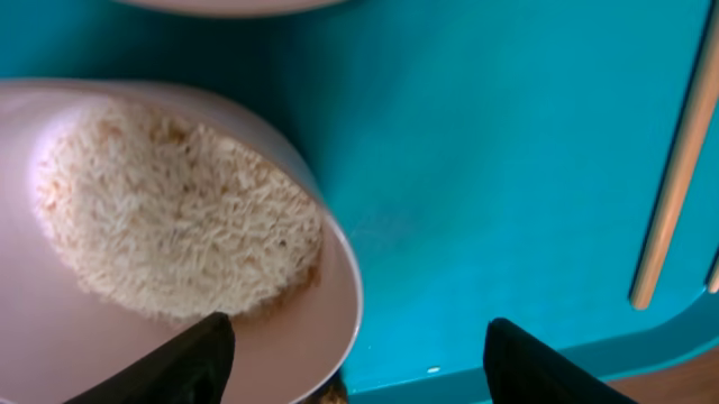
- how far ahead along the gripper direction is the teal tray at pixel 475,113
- 0.054 meters forward.
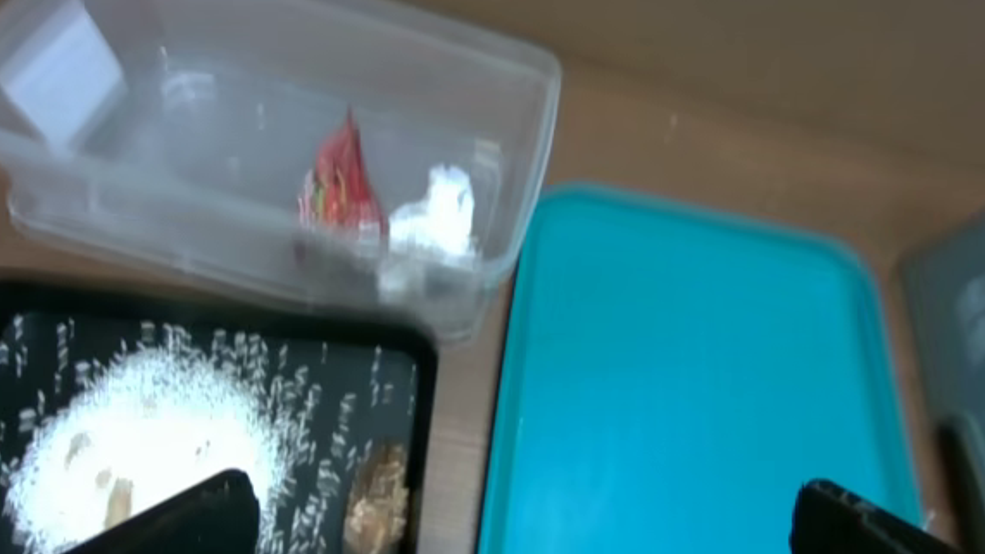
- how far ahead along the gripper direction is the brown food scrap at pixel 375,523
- 0.153 meters forward.
